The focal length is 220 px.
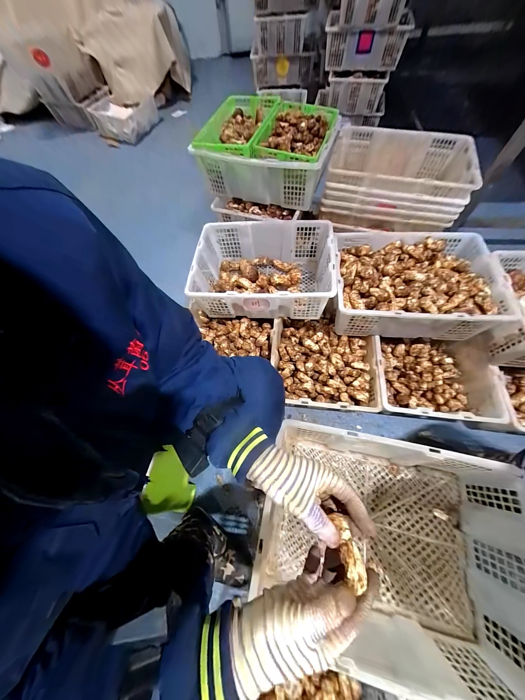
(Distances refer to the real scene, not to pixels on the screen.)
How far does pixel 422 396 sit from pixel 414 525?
0.426m

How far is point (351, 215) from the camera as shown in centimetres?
89.1

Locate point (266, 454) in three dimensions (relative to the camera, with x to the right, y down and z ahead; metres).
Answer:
(0.005, 0.133, 0.286)

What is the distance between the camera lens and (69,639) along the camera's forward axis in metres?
0.240

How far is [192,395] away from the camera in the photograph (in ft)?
1.025

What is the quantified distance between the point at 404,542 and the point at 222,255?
1.076 m

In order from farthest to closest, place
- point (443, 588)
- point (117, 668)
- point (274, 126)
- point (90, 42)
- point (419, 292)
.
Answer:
point (90, 42) > point (274, 126) > point (419, 292) > point (443, 588) > point (117, 668)

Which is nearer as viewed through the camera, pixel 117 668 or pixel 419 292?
pixel 117 668

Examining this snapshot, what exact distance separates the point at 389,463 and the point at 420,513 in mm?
120

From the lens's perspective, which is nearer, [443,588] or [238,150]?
[443,588]

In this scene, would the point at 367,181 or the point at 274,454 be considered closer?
the point at 274,454

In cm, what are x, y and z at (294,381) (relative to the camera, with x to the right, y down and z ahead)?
(11.6, 11.3, 81.6)

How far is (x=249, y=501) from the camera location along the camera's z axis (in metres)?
0.753

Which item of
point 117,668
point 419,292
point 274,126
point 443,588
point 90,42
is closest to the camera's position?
point 117,668

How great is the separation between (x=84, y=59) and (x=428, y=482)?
3.013 metres

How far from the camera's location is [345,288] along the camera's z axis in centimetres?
73.1

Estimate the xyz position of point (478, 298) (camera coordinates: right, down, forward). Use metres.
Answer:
(0.642, -0.154, 0.668)

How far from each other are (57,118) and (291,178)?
2.343 metres

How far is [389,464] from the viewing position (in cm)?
59.5

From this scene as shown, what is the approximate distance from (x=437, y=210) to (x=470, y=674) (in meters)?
1.165

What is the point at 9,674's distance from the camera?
16.6cm

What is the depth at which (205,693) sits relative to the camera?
0.213 metres

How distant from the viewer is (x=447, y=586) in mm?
490
